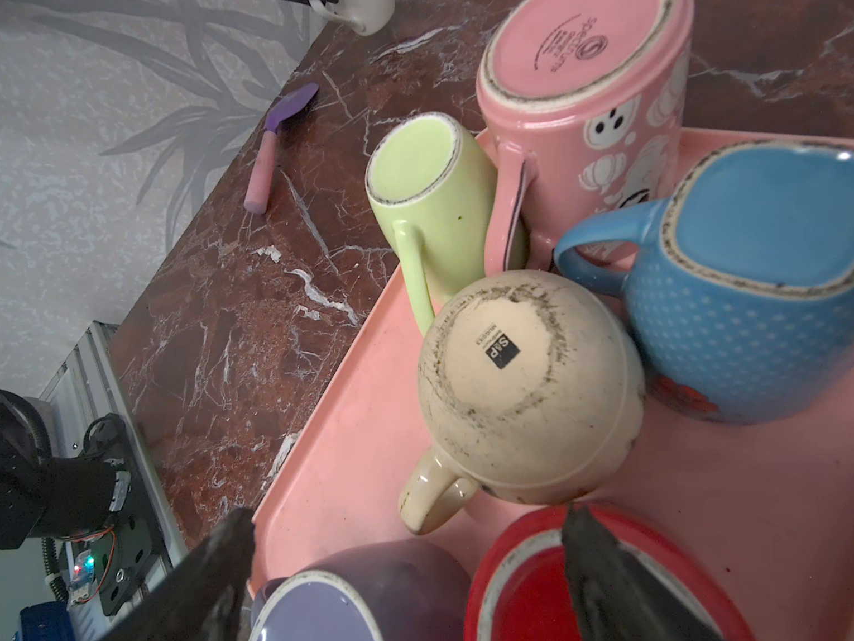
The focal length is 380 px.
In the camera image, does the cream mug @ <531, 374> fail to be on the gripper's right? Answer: no
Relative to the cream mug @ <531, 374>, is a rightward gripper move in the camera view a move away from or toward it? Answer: toward
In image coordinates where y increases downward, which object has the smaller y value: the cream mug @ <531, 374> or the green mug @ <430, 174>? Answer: the green mug
